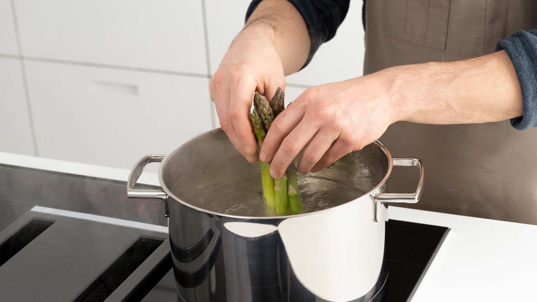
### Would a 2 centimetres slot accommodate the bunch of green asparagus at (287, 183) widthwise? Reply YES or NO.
NO.

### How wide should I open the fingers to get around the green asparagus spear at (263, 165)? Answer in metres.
0.011 metres.

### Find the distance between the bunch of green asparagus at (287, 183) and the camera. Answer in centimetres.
90.7 centimetres.

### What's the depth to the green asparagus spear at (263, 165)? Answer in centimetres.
90.5 centimetres.

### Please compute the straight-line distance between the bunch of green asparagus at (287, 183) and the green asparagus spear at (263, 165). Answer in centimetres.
3.3 centimetres.

